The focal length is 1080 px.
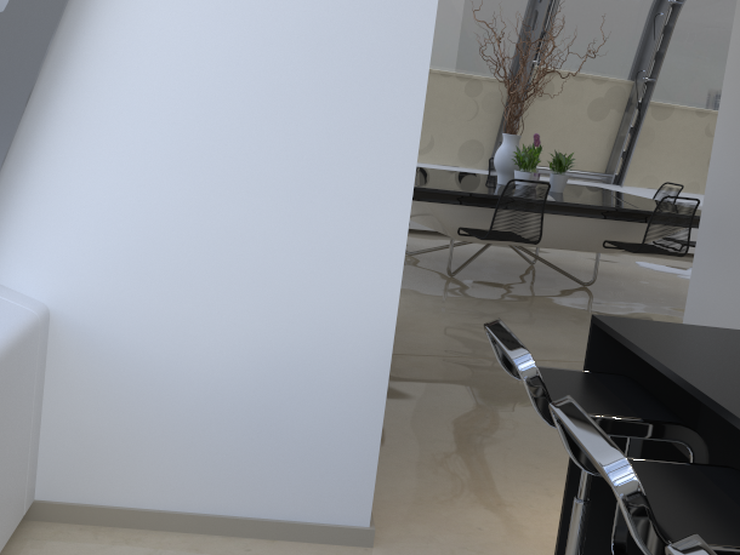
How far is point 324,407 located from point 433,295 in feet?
15.2

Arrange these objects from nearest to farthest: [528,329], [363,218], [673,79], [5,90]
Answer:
[5,90] < [363,218] < [528,329] < [673,79]

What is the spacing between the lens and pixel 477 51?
11341 millimetres

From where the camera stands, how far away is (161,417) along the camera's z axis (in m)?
3.15

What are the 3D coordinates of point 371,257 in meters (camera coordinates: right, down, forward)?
(0.01, -0.06, 3.11)

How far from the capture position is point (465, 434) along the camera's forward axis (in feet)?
14.7

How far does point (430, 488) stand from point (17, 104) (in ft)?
6.22

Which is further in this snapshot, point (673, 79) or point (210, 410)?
point (673, 79)

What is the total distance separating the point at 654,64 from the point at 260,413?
31.7 ft

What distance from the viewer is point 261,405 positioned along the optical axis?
3161mm

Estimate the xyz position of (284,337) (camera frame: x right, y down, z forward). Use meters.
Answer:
(-0.25, 0.17, 3.13)

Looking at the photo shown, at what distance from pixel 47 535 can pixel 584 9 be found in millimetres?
9652

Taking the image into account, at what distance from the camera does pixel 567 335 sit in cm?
689

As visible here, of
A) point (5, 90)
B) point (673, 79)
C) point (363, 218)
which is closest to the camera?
point (5, 90)

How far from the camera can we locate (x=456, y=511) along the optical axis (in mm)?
3609

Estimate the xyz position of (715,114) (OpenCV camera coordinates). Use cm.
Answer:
(405, -191, 1242)

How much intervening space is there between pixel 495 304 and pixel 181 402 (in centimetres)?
476

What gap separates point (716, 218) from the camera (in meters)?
6.05

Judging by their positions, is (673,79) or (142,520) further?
(673,79)

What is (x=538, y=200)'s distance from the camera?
26.1ft

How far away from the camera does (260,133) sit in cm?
303

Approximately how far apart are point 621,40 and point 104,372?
9750 mm

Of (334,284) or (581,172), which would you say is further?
(581,172)
